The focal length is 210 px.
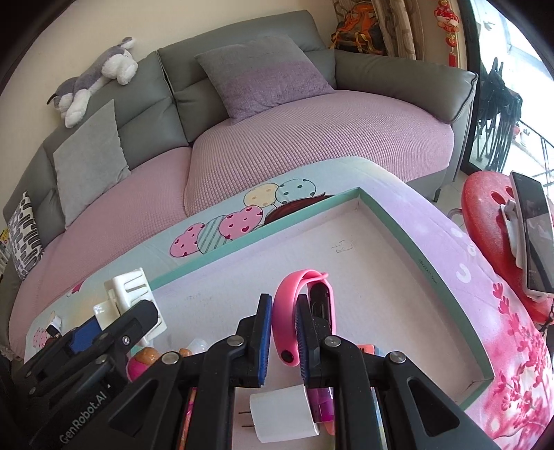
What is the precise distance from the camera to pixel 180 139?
2.388ft

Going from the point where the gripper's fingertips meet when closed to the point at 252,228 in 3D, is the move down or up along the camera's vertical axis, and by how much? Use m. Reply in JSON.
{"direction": "up", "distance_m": 0.056}

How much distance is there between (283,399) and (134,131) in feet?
3.186

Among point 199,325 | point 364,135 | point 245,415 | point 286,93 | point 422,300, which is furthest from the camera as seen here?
point 286,93

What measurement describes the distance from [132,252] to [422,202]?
465mm

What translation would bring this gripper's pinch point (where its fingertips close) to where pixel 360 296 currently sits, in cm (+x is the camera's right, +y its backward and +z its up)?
(6.9, -4.6, -0.9)

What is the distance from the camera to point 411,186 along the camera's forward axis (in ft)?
1.693

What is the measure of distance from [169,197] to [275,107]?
1.514 feet

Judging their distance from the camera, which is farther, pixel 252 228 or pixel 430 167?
pixel 430 167

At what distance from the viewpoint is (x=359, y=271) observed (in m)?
0.189

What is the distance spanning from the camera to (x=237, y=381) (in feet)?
0.212

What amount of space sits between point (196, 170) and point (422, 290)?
1.655 ft

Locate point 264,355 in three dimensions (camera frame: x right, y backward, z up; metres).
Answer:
(-0.006, -0.075, -0.043)

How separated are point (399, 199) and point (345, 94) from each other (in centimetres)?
61.2

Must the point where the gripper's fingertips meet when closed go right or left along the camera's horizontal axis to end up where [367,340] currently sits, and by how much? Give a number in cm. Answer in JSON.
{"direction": "right", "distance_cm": 6.9}

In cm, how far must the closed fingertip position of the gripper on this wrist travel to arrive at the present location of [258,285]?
8.2

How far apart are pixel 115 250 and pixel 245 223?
12.57 inches

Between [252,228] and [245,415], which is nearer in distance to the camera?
[245,415]

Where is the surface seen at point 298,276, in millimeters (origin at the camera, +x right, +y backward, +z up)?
(11, -126, -19)

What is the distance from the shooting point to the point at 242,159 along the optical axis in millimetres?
411

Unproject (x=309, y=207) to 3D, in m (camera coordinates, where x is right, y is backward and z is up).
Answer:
(0.028, -0.212, 0.037)

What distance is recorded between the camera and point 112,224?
410 millimetres

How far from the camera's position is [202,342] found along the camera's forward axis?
17.9 cm

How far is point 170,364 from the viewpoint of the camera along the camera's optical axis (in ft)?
0.201

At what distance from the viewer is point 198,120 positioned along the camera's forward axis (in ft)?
2.271

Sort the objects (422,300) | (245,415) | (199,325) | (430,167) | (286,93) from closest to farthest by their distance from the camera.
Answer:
(245,415) < (422,300) < (199,325) < (430,167) < (286,93)

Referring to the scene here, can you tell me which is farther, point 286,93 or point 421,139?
point 286,93
